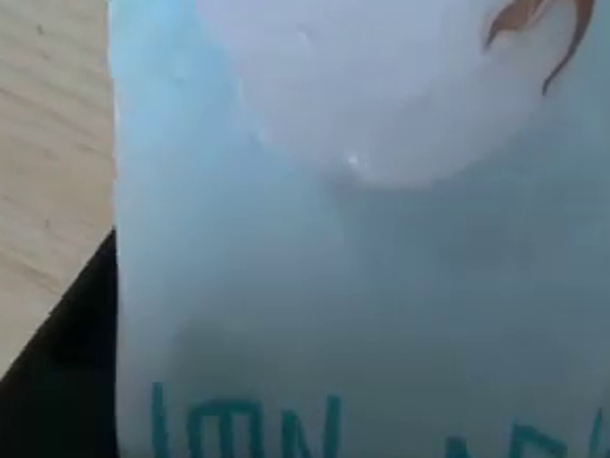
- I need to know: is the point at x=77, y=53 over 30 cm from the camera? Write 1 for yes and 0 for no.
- 0
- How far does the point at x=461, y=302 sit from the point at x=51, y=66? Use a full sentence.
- Going straight from the point at x=51, y=66 to the point at x=461, y=302 covers 9.5 cm.
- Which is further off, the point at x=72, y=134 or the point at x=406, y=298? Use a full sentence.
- In terms of distance to the camera, between the point at x=72, y=134 and the point at x=406, y=298 the larger belongs to the point at x=72, y=134.
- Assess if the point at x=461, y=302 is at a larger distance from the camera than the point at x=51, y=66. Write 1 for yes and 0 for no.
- 0
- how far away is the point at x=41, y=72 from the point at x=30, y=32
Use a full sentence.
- The segment joining the point at x=30, y=32 and the point at x=41, y=72 has a length of 0.8 cm.
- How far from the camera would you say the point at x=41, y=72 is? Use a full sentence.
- From the lens, the point at x=41, y=72 is about 13.2 cm away.
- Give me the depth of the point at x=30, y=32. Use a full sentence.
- Relative to the camera, the point at x=30, y=32 sits at a depth of 13.2 cm.
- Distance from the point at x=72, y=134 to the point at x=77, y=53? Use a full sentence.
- The segment joining the point at x=77, y=53 and the point at x=72, y=134 has a length of 1.5 cm.
